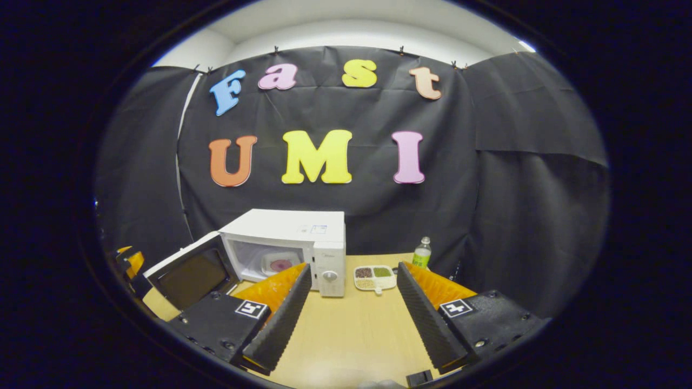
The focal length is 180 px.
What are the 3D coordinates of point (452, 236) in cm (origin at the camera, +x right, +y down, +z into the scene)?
(62.9, 25.9, 89.0)

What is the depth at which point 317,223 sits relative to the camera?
0.575 metres

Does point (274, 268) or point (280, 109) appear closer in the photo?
point (274, 268)

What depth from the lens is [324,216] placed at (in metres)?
0.647

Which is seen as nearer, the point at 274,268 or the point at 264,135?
the point at 274,268

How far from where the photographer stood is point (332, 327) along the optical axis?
358 millimetres

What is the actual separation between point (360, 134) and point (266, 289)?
82.8 cm

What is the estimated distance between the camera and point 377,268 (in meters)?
0.661

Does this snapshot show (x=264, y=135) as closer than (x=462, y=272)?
Yes

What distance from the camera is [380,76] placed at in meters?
0.705

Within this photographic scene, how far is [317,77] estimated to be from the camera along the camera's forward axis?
27.30 inches

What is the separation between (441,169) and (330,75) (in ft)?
2.715

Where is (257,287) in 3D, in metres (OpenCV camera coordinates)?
(-0.062, 0.068, 0.092)

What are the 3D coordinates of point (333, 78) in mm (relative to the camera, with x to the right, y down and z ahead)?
(-77, -729, 700)

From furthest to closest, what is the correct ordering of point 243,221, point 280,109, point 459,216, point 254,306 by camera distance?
1. point 459,216
2. point 280,109
3. point 243,221
4. point 254,306

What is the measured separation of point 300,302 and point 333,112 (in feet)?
2.853

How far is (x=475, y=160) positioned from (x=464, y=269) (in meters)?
0.786

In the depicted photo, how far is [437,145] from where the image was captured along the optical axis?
2.576ft

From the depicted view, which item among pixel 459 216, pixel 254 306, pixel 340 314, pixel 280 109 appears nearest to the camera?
pixel 254 306

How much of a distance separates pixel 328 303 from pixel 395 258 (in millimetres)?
417

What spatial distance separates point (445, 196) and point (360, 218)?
0.484 meters

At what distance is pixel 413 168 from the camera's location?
0.814 meters

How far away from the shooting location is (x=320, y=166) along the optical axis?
0.818m
